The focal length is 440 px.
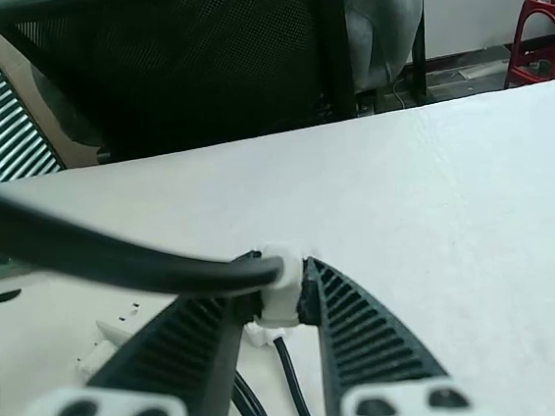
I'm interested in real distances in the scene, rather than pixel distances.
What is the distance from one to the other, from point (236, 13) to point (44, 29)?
0.223m

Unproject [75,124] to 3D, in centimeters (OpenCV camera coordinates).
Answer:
(-30.4, -12.7, 68.4)

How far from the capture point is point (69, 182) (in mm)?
466

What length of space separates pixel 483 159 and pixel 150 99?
1.447 ft

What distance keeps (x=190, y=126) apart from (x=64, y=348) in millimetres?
417

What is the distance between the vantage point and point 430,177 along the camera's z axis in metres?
0.343

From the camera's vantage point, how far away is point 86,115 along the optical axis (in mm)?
655

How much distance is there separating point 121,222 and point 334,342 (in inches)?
12.98

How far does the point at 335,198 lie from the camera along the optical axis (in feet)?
1.144

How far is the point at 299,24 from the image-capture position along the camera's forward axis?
538mm

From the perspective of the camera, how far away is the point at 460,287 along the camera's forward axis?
25.9cm

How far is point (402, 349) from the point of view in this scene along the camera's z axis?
0.090 meters

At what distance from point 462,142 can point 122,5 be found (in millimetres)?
387

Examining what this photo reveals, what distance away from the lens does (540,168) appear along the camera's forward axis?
0.323 meters

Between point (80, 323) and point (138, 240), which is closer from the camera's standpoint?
point (80, 323)

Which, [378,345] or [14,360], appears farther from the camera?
[14,360]

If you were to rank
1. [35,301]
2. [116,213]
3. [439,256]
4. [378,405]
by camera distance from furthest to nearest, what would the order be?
[116,213] > [35,301] > [439,256] > [378,405]

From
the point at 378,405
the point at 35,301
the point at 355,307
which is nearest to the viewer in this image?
the point at 378,405

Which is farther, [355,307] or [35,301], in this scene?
[35,301]

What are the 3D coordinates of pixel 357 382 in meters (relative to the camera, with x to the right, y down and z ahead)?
(0.015, 0.033, 0.083)

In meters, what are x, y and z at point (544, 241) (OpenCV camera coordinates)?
(0.167, 0.021, 0.270)

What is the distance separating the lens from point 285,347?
251 mm

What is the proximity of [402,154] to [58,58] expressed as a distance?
1.455 ft
